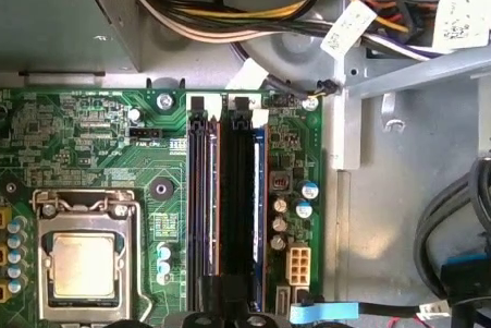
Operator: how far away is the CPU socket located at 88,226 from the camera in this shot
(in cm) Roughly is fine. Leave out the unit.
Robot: 21
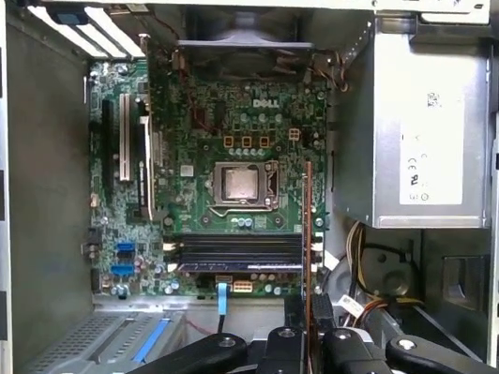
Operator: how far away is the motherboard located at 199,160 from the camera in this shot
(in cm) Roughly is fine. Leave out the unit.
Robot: 38
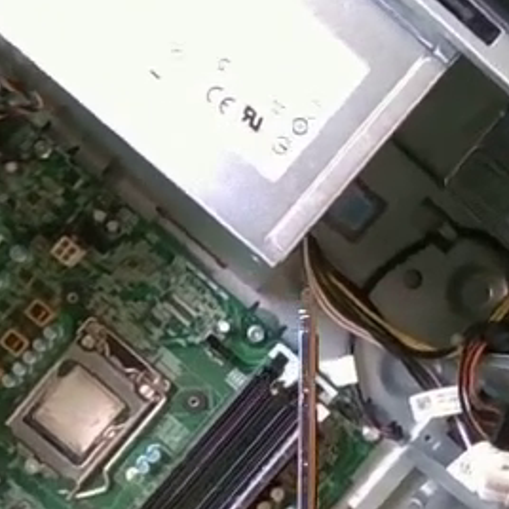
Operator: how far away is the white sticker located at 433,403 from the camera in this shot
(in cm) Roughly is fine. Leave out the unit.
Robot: 33
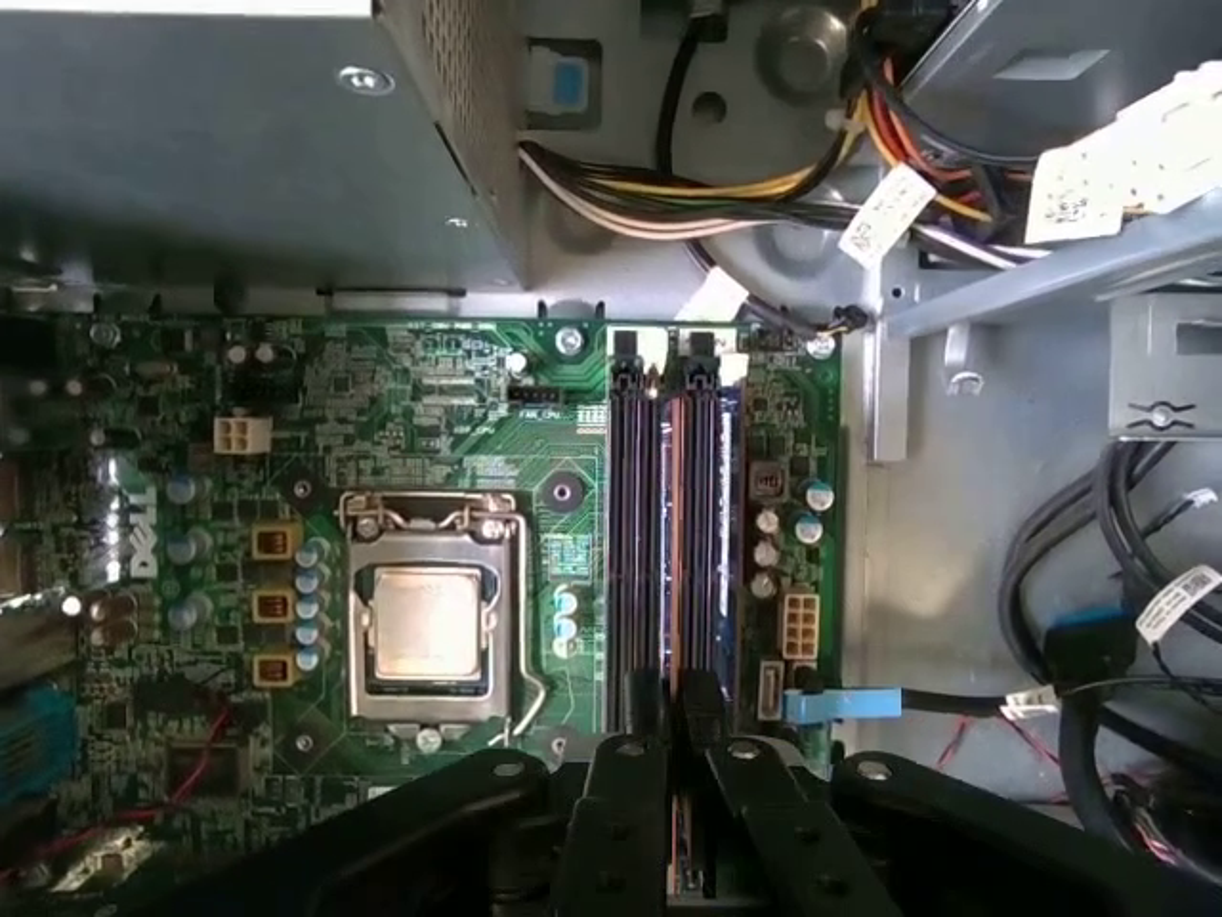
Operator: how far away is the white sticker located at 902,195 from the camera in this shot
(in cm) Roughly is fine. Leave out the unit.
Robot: 19
